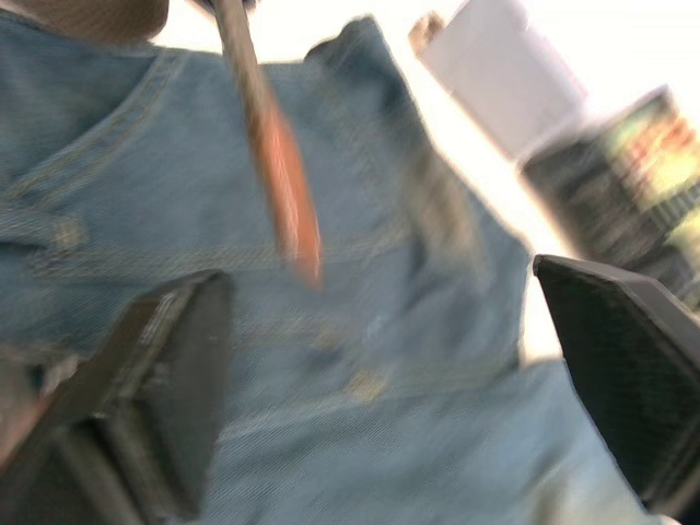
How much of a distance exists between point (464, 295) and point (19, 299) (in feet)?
0.851

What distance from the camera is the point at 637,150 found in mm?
497

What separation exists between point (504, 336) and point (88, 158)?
0.924ft

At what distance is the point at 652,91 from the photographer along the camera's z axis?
50.3 centimetres

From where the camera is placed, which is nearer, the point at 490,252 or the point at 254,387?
the point at 254,387

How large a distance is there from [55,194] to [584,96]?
50.4cm

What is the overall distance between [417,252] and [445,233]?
0.041 metres

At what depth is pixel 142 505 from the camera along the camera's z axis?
61 millimetres

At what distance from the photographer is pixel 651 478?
6.6 cm

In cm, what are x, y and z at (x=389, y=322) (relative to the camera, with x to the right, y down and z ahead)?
(2.4, 4.0, 26.2)

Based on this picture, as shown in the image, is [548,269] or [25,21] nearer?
[548,269]

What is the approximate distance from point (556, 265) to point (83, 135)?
20.0 cm

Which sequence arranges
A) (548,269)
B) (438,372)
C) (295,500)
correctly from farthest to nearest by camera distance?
(438,372)
(295,500)
(548,269)

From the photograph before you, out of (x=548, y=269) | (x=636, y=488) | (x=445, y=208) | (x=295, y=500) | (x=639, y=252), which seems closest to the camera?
(x=636, y=488)

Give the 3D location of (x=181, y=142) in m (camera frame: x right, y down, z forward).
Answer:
(-0.091, -0.061, 0.229)

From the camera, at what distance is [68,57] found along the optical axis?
0.684ft

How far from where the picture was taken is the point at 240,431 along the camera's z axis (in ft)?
0.567

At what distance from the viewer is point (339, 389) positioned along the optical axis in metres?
0.214

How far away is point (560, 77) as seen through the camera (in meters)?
0.466

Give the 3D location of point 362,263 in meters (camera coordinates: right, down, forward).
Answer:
(0.008, 0.004, 0.275)

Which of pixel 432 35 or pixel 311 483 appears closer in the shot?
pixel 311 483

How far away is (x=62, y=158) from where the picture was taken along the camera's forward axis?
17.9cm

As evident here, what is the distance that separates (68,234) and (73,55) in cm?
10.8
